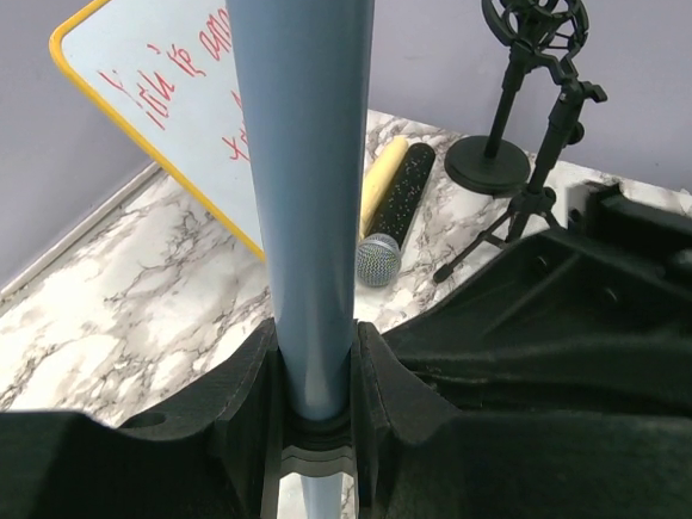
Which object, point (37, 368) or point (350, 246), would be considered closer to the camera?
point (350, 246)

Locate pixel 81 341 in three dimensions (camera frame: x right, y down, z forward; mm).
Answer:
(-255, 79, 443)

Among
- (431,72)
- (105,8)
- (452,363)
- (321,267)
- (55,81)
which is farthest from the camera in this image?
(431,72)

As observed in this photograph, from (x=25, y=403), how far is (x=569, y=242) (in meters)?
0.449

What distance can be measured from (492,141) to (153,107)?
0.412 m

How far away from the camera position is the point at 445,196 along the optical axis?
1.962 ft

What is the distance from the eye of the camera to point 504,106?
568mm

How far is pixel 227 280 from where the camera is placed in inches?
19.57

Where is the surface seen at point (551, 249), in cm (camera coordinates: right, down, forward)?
(7.4, -0.3, 16.8)

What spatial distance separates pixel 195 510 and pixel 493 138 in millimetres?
612

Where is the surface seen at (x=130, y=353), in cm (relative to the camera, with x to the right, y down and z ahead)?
(-20.3, 8.9, 43.5)

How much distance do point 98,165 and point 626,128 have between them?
2.201ft

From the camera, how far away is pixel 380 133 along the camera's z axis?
0.687m

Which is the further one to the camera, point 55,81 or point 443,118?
point 443,118

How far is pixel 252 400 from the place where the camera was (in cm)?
8.8

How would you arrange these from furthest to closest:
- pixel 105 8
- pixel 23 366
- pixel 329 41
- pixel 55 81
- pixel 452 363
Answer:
pixel 55 81, pixel 23 366, pixel 105 8, pixel 452 363, pixel 329 41

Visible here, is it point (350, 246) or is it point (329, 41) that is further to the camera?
point (350, 246)

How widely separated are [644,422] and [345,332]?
0.074 meters

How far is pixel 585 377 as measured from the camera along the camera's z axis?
0.132 meters

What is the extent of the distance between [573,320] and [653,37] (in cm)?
55.3

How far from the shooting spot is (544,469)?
31 millimetres

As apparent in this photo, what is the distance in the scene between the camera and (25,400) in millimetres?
401

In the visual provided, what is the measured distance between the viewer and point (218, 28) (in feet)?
1.593
